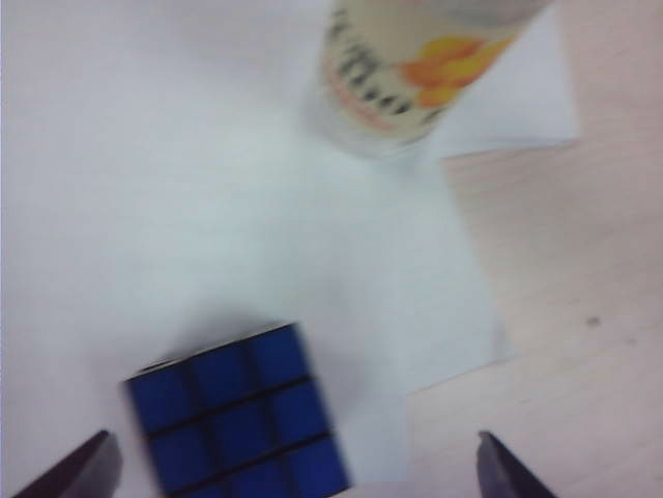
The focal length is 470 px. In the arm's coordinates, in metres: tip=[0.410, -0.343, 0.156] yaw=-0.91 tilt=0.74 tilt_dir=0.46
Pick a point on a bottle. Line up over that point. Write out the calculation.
Bottle: at (399, 59)
Going straight down, the gripper lands at: (276, 405)
Offset right in the picture ~ 0.031 m
Offset up in the picture ~ 0.109 m
Picture right, in the arm's axes = (cos(yaw), sin(yaw)) = (cos(-0.91), sin(-0.91)) = (0.614, -0.790)
Picture up, in the arm's axes = (-sin(yaw), cos(yaw)) = (0.790, 0.614)
Move = offset right * picture right + offset up * picture up = 0.031 * (0.614, -0.790) + 0.109 * (0.790, 0.614) = (0.105, 0.042) m
New position = tip + move = (0.410, -0.343) + (0.105, 0.042) = (0.515, -0.301) m
Distance to move = sqrt(0.105**2 + 0.042**2) = 0.113 m
Already lined up (within 0.02 m)? 0.113 >= 0.02, so no
